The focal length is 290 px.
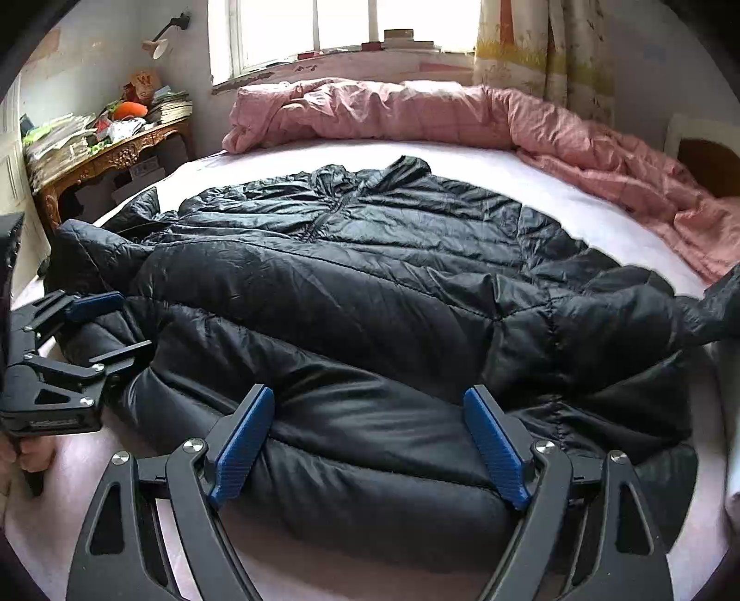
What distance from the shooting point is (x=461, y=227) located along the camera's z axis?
0.274 metres

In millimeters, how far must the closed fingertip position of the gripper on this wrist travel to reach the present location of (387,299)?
44

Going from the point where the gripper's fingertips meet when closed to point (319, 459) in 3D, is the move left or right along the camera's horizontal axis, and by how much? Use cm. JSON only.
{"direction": "left", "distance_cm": 1.9}

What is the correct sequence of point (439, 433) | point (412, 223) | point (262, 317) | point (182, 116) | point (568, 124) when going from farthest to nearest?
point (182, 116), point (568, 124), point (412, 223), point (262, 317), point (439, 433)

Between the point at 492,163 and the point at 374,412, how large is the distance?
0.646 m

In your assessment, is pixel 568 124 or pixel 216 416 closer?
pixel 216 416

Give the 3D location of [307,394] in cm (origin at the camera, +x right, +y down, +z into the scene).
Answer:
(-2.5, 3.4, 11.3)

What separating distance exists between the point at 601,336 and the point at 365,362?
4.79 inches

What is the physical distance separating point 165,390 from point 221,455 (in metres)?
0.073

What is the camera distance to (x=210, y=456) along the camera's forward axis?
0.064 meters

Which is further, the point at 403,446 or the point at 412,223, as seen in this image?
the point at 412,223

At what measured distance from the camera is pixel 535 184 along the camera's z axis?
44.7cm

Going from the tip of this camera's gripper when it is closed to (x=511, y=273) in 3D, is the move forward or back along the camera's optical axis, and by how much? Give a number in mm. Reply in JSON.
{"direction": "forward", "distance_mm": 77}

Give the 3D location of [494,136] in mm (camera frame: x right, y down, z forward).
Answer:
(364, -515, 652)

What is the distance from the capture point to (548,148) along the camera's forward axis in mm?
524

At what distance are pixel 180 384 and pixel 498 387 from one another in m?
0.151

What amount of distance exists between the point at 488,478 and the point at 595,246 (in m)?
0.357

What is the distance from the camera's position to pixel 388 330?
4.98 inches

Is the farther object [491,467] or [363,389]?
[363,389]

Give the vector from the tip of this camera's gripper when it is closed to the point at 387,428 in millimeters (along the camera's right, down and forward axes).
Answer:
(6, 7, -29)

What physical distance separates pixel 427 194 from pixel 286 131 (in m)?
0.682

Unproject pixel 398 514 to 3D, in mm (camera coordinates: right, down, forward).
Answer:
(10, 65, 74)

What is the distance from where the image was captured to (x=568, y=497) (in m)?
0.045

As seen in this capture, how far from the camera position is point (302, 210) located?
30.8 centimetres

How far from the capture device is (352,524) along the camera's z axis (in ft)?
0.244

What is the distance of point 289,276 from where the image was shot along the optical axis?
0.138 m

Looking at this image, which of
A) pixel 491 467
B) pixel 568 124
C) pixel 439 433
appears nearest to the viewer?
pixel 491 467
